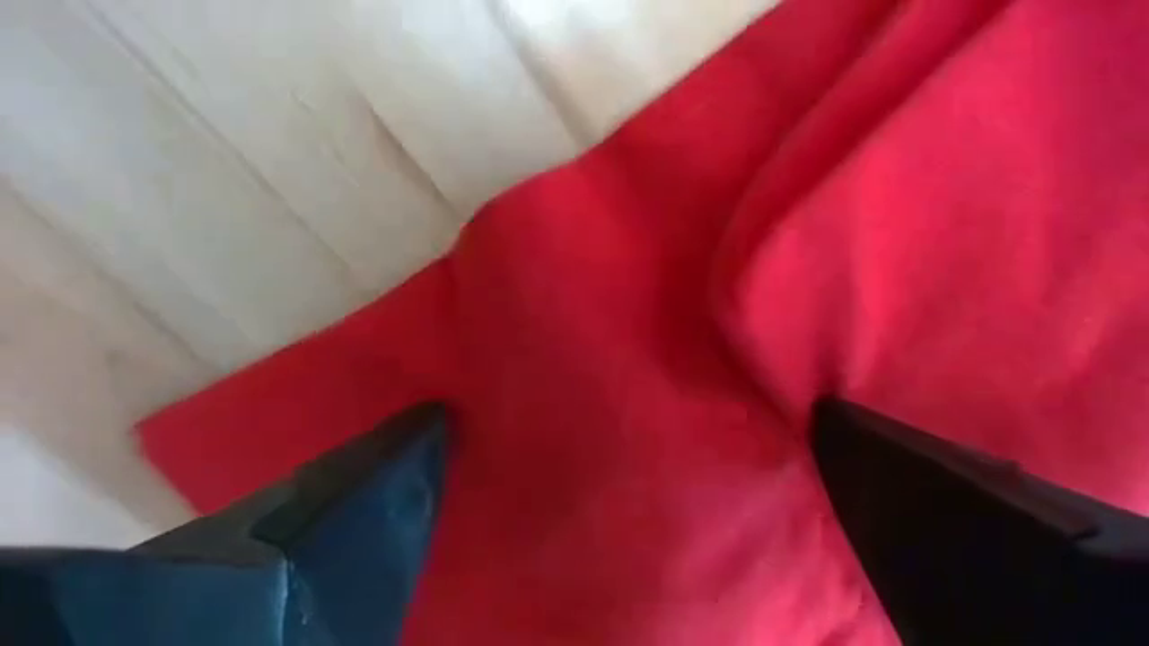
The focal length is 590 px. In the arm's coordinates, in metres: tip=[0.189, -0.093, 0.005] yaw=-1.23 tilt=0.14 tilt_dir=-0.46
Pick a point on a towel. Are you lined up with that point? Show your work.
Towel: at (611, 270)
Spot straight below the gripper: (635, 422)
Offset right in the picture ≈ -0.004 m
Offset up in the picture ≈ 0.028 m
Picture right, in the arm's axes = (cos(yaw), sin(yaw)) = (cos(-1.23), sin(-1.23)) = (0.334, -0.942)
Picture up, in the arm's axes = (-sin(yaw), cos(yaw)) = (0.942, 0.334)
Move = offset right × picture right + offset up × picture up = -0.004 × (0.334, -0.942) + 0.028 × (0.942, 0.334) = (0.025, 0.013) m
New position = tip + move = (0.189, -0.093) + (0.025, 0.013) = (0.214, -0.080) m
Length of the move = √(0.025² + 0.013²) = 0.028 m
Lined up (within 0.02 m)? 0.028 ≥ 0.02, so no
